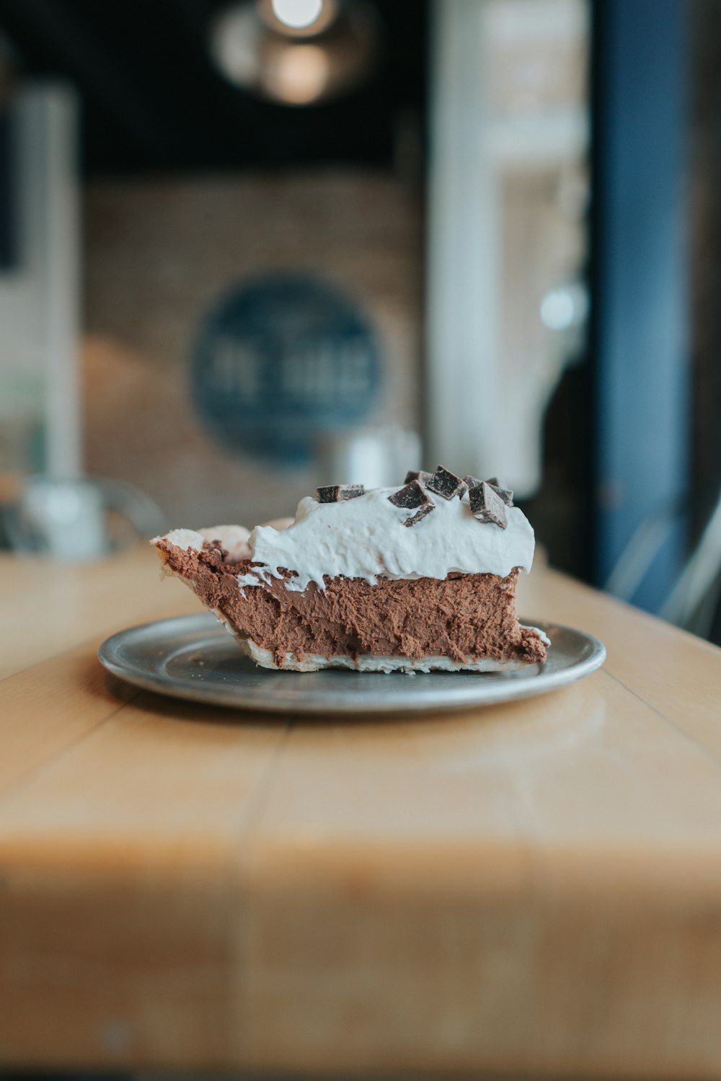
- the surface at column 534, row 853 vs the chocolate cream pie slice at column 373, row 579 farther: The chocolate cream pie slice at column 373, row 579
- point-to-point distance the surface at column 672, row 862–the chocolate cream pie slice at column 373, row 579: 16.5 cm
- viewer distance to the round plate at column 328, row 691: 34.6 cm
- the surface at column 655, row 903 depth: 25.6 cm
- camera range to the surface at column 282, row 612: 39.8 cm
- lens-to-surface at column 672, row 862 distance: 26.0 cm
